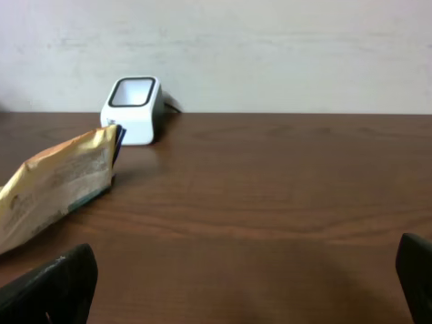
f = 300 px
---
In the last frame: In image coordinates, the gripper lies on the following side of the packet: right.
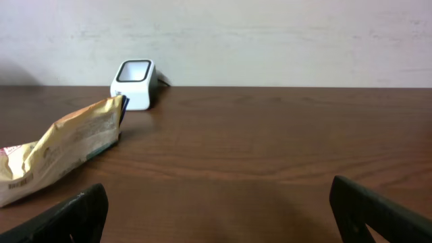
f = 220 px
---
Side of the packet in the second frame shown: left.
